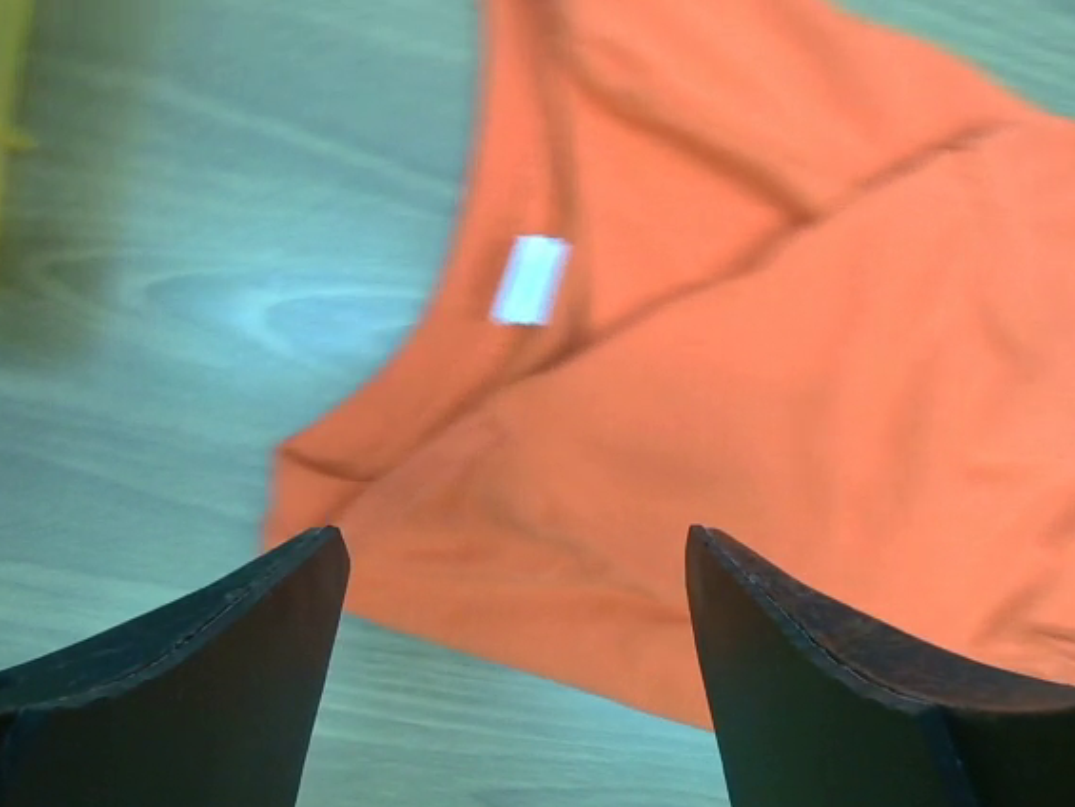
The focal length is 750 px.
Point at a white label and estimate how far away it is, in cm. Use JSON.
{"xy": [527, 288], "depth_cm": 23.6}
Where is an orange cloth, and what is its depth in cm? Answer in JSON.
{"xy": [845, 337], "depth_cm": 24.2}
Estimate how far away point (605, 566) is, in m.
0.236
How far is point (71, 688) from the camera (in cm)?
7.3
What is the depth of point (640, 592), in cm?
24.0
